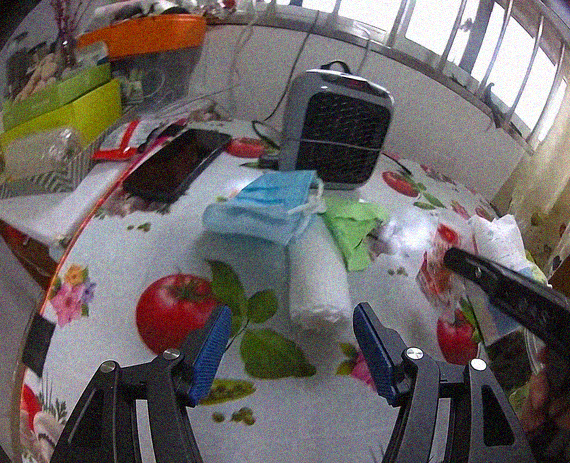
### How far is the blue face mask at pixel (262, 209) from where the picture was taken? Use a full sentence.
The depth of the blue face mask at pixel (262, 209) is 16.2 centimetres.

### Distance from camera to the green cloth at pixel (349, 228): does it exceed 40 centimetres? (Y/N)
N

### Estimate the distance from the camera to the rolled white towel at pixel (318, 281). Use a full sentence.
The camera is separated from the rolled white towel at pixel (318, 281) by 15.1 centimetres.

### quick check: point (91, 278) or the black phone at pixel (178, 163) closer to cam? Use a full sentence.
Comparing point (91, 278) and the black phone at pixel (178, 163), the smaller distance from the camera belongs to point (91, 278).

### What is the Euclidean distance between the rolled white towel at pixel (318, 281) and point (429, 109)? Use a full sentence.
The 3D distance between the rolled white towel at pixel (318, 281) and point (429, 109) comes to 55.9 centimetres.

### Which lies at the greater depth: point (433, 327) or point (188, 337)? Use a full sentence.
Measured from the camera, the farther of point (433, 327) and point (188, 337) is point (433, 327).

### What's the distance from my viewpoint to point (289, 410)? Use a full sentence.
In this image, the depth of point (289, 410) is roughly 11.0 centimetres.

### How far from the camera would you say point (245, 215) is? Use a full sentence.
Judging by eye, point (245, 215) is 17.1 centimetres from the camera.

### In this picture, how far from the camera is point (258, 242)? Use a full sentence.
The photo places point (258, 242) at a depth of 19.5 centimetres.

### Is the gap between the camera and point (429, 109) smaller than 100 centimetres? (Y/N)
Y

